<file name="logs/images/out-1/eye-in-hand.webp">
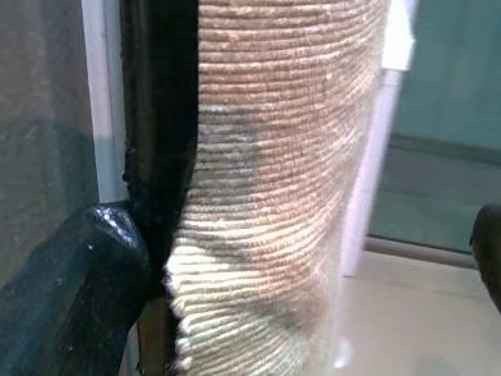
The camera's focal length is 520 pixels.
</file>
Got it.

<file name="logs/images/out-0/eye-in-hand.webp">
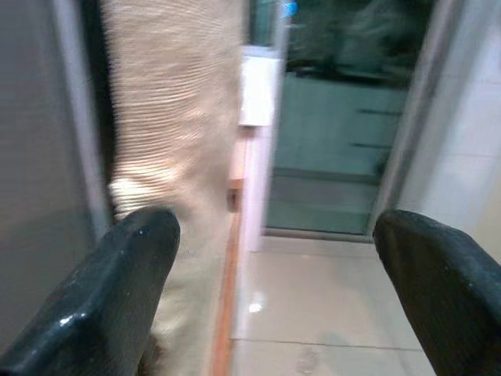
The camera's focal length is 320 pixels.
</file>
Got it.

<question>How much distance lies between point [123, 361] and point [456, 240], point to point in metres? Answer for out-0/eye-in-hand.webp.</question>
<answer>0.077 m</answer>
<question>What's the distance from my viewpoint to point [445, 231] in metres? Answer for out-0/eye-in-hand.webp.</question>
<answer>0.075 m</answer>
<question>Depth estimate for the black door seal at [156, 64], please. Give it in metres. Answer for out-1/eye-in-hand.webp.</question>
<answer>0.072 m</answer>
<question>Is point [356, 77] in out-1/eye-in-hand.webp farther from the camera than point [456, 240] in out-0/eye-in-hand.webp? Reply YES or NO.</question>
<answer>YES</answer>
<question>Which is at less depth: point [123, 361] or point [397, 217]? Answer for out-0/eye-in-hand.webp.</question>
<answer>point [123, 361]</answer>
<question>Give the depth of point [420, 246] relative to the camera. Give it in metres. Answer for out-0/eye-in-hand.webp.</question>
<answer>0.078 m</answer>
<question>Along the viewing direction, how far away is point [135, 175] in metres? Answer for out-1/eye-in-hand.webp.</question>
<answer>0.084 m</answer>
